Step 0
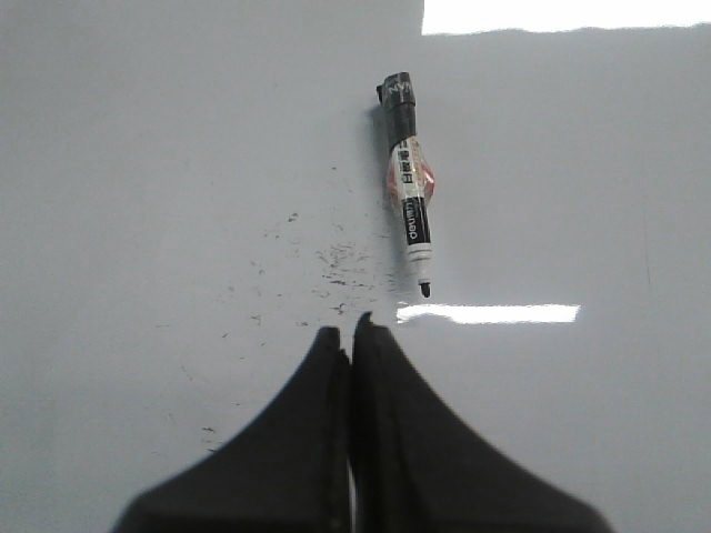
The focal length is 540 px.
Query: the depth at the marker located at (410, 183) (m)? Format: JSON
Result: {"estimate_m": 0.320}
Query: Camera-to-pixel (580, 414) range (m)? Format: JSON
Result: {"estimate_m": 0.322}
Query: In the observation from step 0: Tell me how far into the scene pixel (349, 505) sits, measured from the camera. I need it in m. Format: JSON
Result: {"estimate_m": 0.070}
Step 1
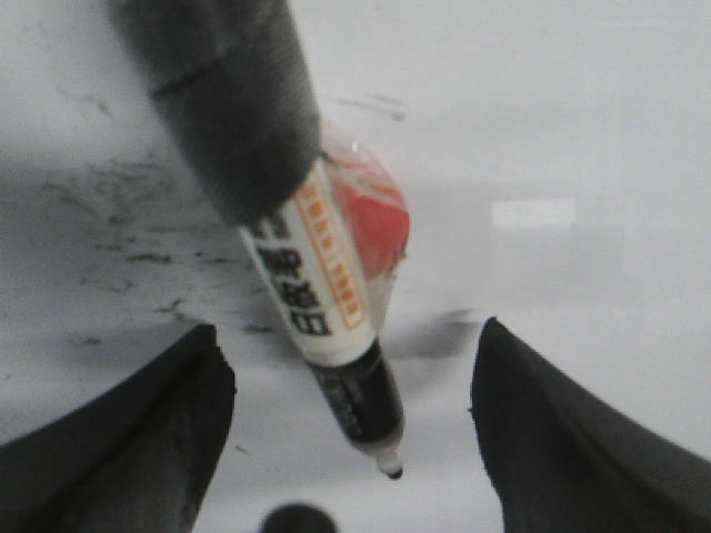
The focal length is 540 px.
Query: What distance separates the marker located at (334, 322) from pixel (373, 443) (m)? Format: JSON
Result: {"estimate_m": 0.037}
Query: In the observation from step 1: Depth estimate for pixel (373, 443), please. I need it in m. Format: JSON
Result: {"estimate_m": 0.113}
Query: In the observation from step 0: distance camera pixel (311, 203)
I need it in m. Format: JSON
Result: {"estimate_m": 0.345}
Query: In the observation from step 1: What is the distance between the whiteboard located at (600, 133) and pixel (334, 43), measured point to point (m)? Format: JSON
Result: {"estimate_m": 0.052}
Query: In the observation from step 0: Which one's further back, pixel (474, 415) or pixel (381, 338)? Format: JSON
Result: {"estimate": "pixel (474, 415)"}
